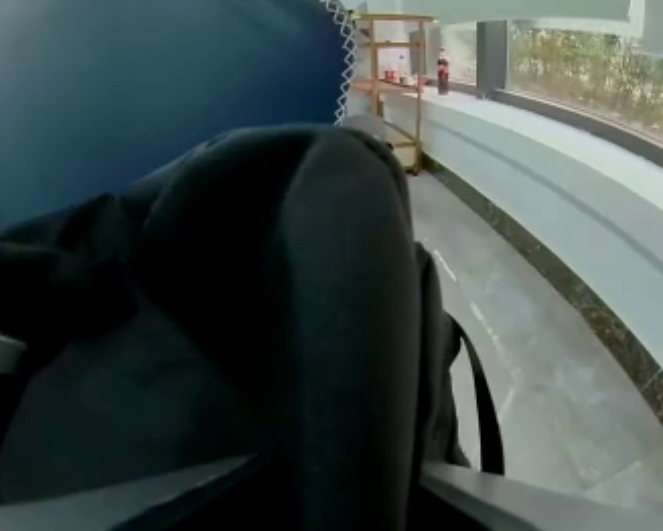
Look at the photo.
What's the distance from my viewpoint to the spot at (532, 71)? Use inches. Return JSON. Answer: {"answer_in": 44.3}
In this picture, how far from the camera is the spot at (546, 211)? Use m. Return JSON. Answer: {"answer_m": 0.807}
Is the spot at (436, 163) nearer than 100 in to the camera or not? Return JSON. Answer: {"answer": true}
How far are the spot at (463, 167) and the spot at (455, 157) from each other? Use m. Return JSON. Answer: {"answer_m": 0.074}
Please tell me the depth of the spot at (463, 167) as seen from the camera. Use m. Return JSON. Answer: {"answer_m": 1.262}
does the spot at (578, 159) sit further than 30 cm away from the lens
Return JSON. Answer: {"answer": true}
